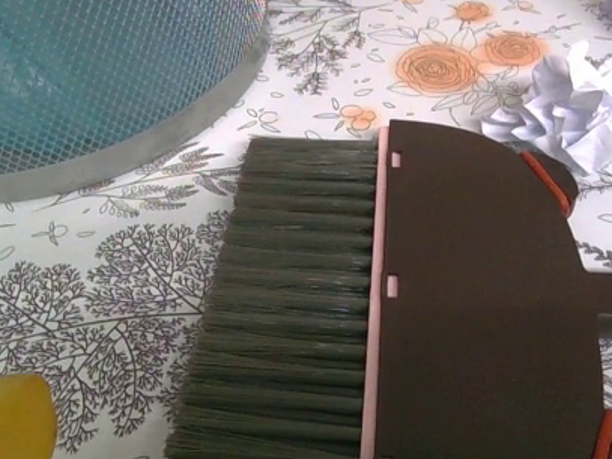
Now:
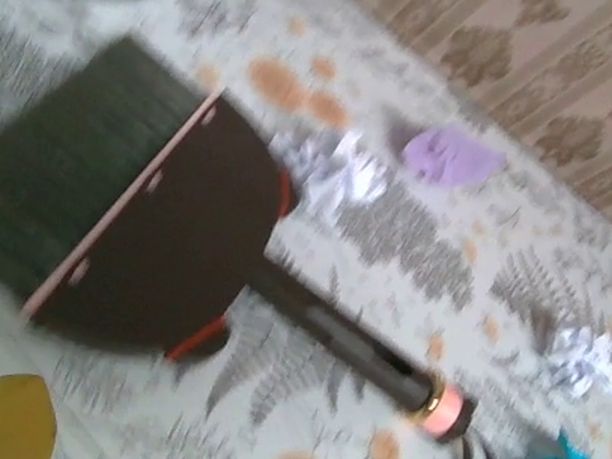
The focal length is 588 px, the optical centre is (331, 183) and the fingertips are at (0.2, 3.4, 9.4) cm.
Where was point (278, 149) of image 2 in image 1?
[498, 139]
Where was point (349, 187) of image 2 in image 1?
out of view
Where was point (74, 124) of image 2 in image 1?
[264, 292]
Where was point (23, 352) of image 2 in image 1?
out of view
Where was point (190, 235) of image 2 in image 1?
[483, 324]
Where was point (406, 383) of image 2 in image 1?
out of view
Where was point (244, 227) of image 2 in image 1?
[545, 259]
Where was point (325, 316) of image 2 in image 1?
out of view
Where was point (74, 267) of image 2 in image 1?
out of view
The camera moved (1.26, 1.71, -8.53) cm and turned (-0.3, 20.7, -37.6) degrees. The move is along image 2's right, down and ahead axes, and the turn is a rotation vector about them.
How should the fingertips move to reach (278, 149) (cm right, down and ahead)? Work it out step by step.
Match in image 1: (498, 139)
Lens distortion: small
Without the rotation = (498, 139) rotated by (0.3, -20.7, 37.6) degrees = (289, 178)
Shift in y = 178 - 149 = 29 px
Pixels from centre = 178 - 183 = -5 px
Depth = (focal length · move down - pixels from centre · move ahead) / shift = (588 · 1.71 - (-5) · (-8.53)) / 29 = (1005.48 - 42.65) / 29 = 962.83 / 29 = 33.2 cm
Right of the camera = (x - centre x) · depth / focal length = (278 - 331) · 33.2 / 588 = -3.0 cm
Down from the camera = (y - centre y) · depth / focal length = (149 - 183) · 33.2 / 588 = -1.9 cm
From the fingertips = (right, down, depth) - fingertips = (-3.0, -1.9, 33.2) - (0.2, 3.4, 9.4) = (-3.2, -5.3, 23.8) cm
Between the fingers? no
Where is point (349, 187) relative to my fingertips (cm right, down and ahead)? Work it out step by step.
Match in image 1: out of view, so can't triangulate
Depth by eye ≈ 33.2 cm
Right of the camera = (x - centre x) · depth / focal length = (349 - 331) · 33.2 / 588 = 1.0 cm
Down from the camera = (y - centre y) · depth / focal length = (187 - 183) · 33.2 / 588 = 0.2 cm
From the fingertips = (right, down, depth) - fingertips = (1.0, 0.2, 33.2) - (0.2, 3.4, 9.4) = (0.8, -3.2, 23.8) cm
Between the fingers? no
